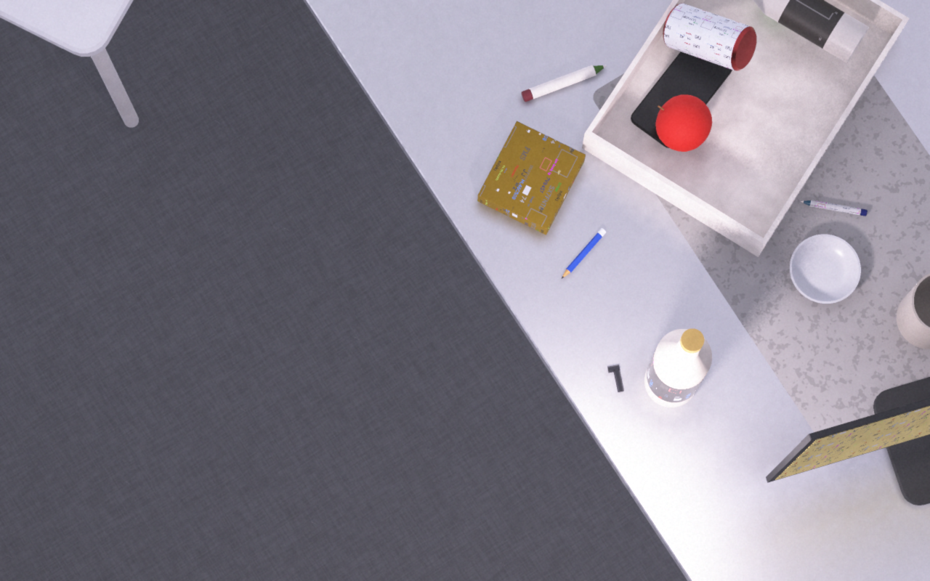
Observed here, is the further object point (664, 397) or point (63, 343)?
point (63, 343)

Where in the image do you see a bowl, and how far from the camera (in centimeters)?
[825, 269], 321.7 centimeters

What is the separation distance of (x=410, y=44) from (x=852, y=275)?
0.72m

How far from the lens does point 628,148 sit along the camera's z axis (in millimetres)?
3256

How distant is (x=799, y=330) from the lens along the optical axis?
126.04 inches

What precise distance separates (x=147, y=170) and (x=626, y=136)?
1219 mm

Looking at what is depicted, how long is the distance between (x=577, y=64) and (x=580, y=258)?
295mm

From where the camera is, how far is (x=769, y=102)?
3.27m

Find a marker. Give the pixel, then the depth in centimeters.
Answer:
(561, 82), 326.4 centimeters

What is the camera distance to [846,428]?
265.4 centimetres

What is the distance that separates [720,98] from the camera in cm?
327.3

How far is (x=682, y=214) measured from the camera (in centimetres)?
323.8

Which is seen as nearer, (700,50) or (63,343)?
(700,50)

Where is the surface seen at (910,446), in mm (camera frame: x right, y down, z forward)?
(628, 219, 3156)

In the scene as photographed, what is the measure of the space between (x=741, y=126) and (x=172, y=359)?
1295mm

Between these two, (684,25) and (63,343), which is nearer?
(684,25)

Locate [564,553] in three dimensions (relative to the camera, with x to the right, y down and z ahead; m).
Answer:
(0.179, 0.471, 4.007)

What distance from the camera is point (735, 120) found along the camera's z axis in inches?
128.57

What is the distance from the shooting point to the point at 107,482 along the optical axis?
403.3 centimetres
